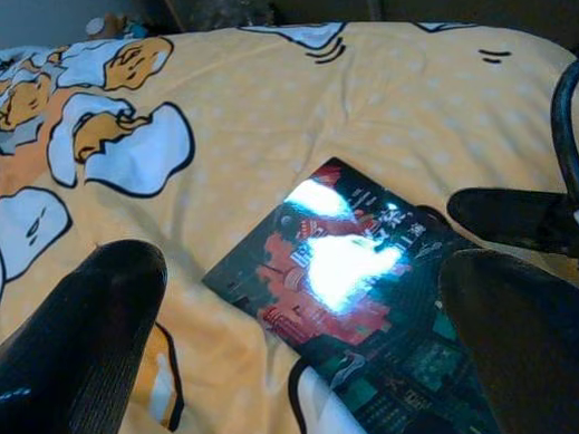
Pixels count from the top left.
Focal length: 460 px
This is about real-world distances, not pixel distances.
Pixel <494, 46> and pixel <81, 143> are 40.8 centimeters apart.
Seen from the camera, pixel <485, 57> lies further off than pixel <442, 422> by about 15.6 centimeters.
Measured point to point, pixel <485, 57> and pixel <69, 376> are 42.3 centimeters apart.
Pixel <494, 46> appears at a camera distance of 40.8 centimeters.
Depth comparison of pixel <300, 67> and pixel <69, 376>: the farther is pixel <300, 67>.
